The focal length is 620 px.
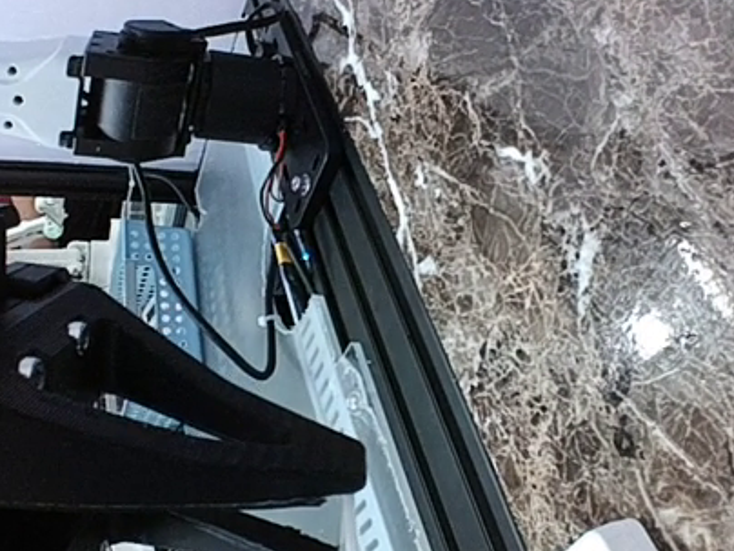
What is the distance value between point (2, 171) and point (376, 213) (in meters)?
0.495

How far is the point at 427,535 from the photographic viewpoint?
0.258 metres

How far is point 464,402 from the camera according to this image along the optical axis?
0.243 m

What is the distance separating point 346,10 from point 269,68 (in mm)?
69

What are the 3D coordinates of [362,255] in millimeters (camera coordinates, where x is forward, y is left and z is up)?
(327, 2, 10)

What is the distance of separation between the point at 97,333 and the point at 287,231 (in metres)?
0.286

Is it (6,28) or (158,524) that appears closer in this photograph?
(158,524)

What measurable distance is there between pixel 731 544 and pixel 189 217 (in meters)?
0.658

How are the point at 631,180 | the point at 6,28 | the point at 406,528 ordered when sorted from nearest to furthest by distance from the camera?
the point at 631,180, the point at 406,528, the point at 6,28

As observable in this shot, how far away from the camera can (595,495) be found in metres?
0.178

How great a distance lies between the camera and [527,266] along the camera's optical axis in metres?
0.214

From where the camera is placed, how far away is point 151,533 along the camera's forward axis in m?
0.135

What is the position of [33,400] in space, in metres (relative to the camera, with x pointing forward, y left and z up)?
(0.087, 0.052, -0.019)

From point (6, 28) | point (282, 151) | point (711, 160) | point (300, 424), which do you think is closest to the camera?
point (300, 424)

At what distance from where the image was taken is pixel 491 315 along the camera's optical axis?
0.231m

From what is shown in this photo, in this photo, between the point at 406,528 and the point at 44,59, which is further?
the point at 44,59

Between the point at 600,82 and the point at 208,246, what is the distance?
504 millimetres

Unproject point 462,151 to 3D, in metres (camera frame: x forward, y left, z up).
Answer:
(0.252, -0.039, 0.051)

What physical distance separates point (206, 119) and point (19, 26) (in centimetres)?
29.7

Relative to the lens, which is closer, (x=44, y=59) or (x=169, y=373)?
(x=169, y=373)

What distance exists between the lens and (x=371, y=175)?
0.324 metres

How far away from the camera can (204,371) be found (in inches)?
5.00

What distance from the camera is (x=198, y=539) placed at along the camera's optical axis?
13.0 centimetres
